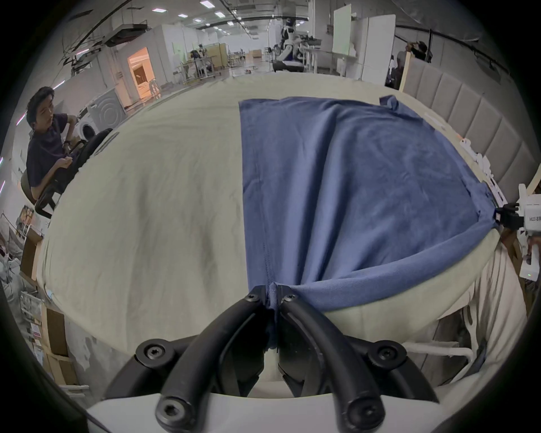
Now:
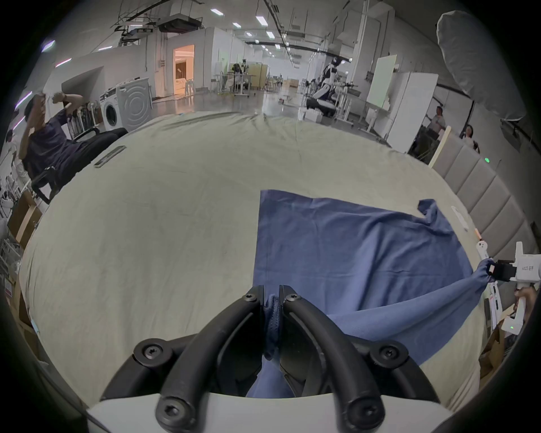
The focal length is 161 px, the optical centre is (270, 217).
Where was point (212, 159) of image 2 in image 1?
[198, 104]
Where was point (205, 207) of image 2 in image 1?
[200, 119]
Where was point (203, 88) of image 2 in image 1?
[168, 84]
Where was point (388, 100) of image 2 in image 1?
[353, 47]
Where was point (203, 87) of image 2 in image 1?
[168, 82]
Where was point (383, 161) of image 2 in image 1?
[344, 84]
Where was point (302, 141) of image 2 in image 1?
[267, 81]
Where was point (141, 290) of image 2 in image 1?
[157, 166]
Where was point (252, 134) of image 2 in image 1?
[225, 87]
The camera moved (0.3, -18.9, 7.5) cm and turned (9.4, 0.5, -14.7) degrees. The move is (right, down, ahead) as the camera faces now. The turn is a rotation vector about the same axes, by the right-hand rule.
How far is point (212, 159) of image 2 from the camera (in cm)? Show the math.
Same point in image 1: (198, 104)
Lens distortion: too large to triangulate
Estimated depth ≈ 36.8 cm
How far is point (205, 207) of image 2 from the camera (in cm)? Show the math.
Same point in image 1: (200, 119)
Lens distortion: too large to triangulate
Estimated depth ≈ 26.2 cm
